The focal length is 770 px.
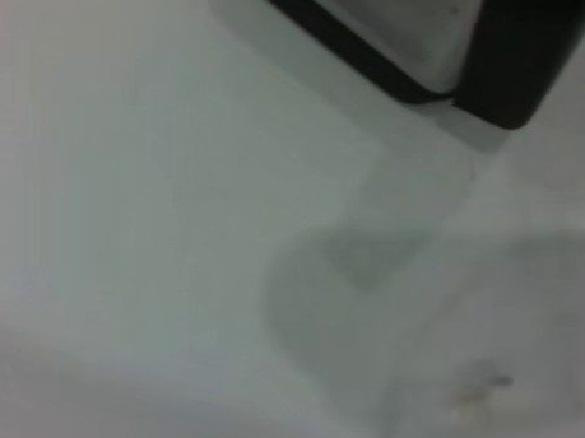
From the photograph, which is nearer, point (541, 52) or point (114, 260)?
point (541, 52)

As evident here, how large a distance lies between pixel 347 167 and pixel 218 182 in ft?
0.090

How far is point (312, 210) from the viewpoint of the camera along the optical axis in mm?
163

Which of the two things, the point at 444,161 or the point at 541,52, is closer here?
the point at 541,52

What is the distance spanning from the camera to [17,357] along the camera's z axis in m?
0.159

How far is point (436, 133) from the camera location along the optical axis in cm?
16.5

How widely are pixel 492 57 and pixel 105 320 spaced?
9.1 centimetres

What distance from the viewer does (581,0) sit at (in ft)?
0.360

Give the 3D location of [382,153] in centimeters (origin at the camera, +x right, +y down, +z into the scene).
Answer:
(1.9, -1.4, 16.4)

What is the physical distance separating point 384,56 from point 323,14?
0.016 meters

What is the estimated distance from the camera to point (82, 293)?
161 mm

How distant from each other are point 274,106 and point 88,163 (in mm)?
42

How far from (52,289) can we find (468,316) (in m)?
0.087

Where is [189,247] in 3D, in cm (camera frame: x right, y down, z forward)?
(-2.2, 0.6, 16.2)

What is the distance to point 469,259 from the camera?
16.1cm

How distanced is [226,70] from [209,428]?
76 mm

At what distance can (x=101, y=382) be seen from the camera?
0.158 m

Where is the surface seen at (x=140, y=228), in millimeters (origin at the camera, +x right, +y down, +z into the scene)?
(-32, 2, 163)

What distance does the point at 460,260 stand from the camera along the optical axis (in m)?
0.161

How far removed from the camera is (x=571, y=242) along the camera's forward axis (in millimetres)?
162
